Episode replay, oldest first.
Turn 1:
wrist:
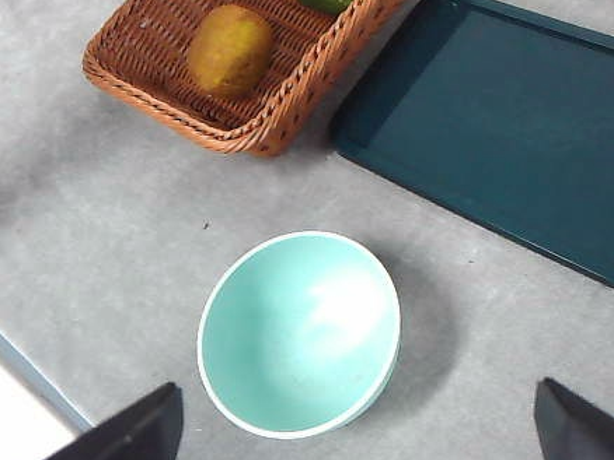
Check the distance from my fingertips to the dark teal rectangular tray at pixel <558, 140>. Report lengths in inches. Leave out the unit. 13.2
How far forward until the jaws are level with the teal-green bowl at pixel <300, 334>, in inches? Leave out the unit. 10.1
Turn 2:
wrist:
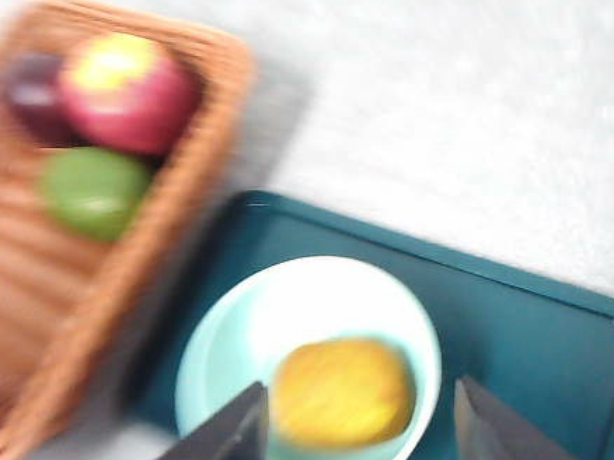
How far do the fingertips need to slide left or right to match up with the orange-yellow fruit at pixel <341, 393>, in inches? 0.4 left
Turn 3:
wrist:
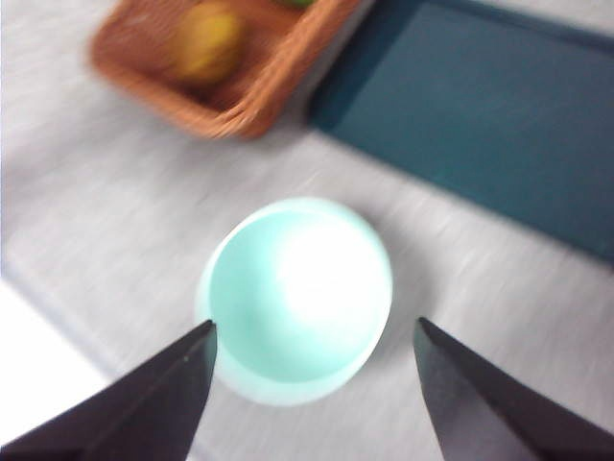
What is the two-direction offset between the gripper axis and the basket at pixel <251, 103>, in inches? 1.8 left, 1.7 up
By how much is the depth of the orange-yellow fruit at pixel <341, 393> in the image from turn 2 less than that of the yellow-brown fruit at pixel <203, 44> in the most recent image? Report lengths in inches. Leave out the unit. 2.3
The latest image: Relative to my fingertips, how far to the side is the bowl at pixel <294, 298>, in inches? 0.6 left
